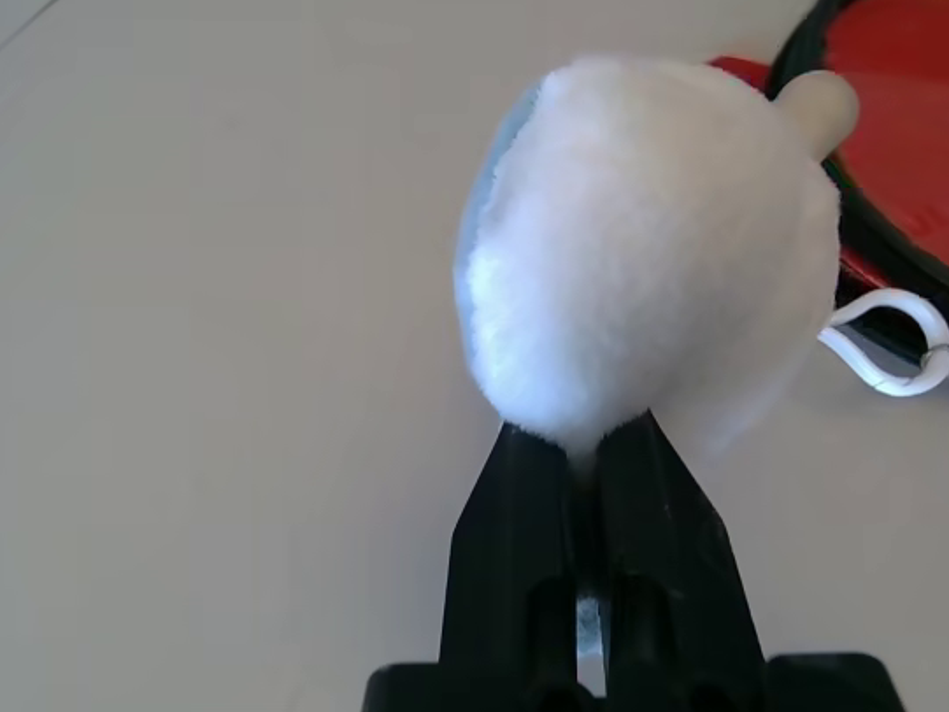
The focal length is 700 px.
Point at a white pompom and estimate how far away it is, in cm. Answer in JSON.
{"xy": [651, 253], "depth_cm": 10.1}
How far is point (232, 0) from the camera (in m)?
0.315
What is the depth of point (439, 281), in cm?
23.4
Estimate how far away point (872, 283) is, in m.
0.190
